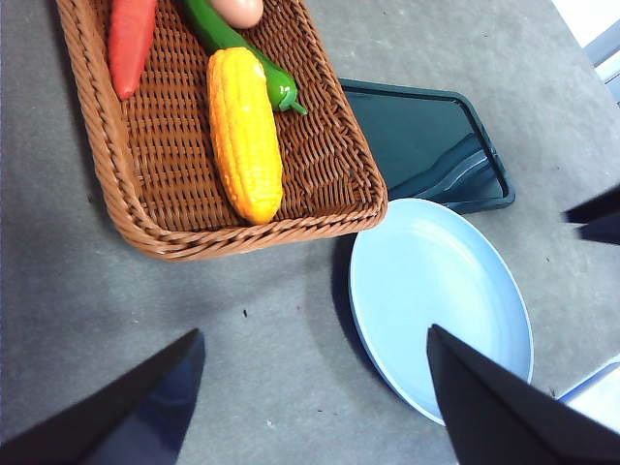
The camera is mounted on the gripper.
Prompt: If you cut the photo in half but wanted to keep the carrot, which half would you keep, right or left? Return JSON.
Response: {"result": "left"}

Prompt: Sweeping the corn away from the carrot means moving it which way in the image, right or left? Return JSON.
Response: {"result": "right"}

Prompt: If x were measured leftward from the right edge, which of the green pepper at <216, 36> and the image centre would have the higher x, the centre or the object? Return JSON.
Response: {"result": "the object"}

Prompt: Suppose a robot must pull the brown wicker basket at <167, 202>, not push it, so it lines up with the image centre. Which side of the brown wicker basket at <167, 202> should the gripper hold, right or left? Return JSON.
Response: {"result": "right"}

